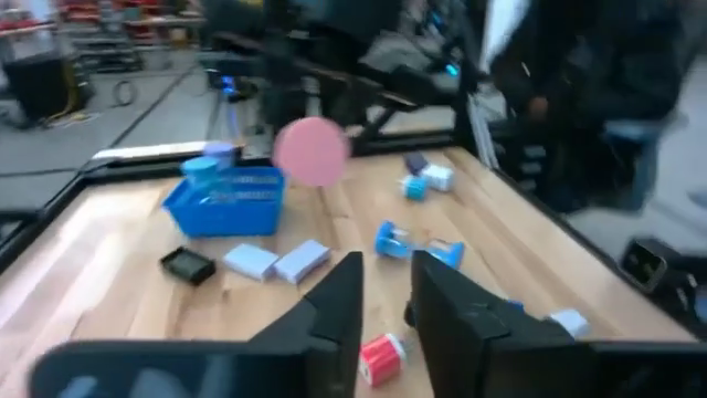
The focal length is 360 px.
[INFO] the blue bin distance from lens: 0.472 metres
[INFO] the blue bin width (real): 0.091 metres
